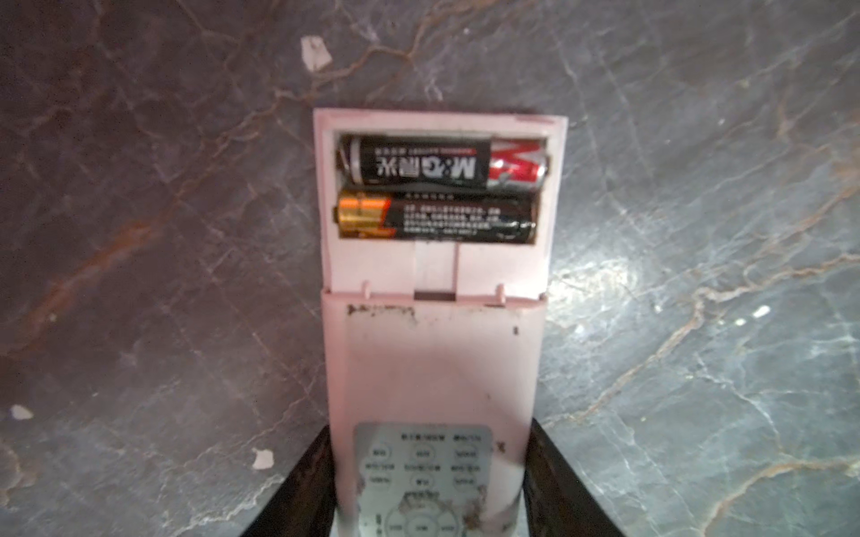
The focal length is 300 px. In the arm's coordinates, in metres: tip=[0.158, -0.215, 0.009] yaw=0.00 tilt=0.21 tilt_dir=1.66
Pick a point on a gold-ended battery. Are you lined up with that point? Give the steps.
Gold-ended battery: at (371, 215)
Spot straight below the gripper: (424, 441)
Gap right in the image ≈ -0.011 m
Gap up in the image ≈ 0.067 m
Image right, in the arm's axes = (cos(yaw), sin(yaw)) = (cos(0.00), sin(0.00)) = (1.000, 0.000)
Image up, in the arm's axes = (-sin(yaw), cos(yaw)) = (0.000, 1.000)
Move = gap right * image right + gap up * image up = -0.011 * (1.000, 0.000) + 0.067 * (0.000, 1.000) = (-0.011, 0.067) m
New position = tip + move = (0.158, -0.215) + (-0.011, 0.067) = (0.147, -0.148) m
Distance to move = sqrt((-0.011)^2 + 0.067^2) = 0.068 m
Lined up (within 0.02 m)? 0.068 >= 0.02, so no
